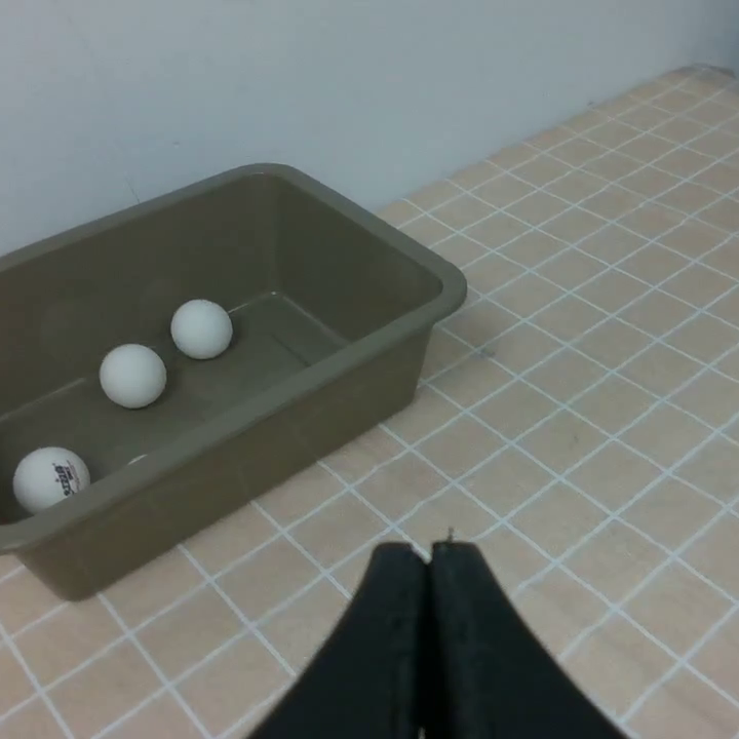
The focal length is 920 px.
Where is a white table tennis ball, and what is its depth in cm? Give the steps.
Location: (130, 365)
Edges: (109, 352), (155, 399)
Size in pixels = √((155 - 109)² + (399 - 352)²) = 66 px
Actual size ≈ 4.1 cm
Distance from the camera = focal length · actual size / size in pixels = 920 · 4.1 / 66 = 57.2 cm
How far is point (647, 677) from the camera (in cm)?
44.9
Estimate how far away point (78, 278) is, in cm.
59.7
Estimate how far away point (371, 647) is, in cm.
8.8
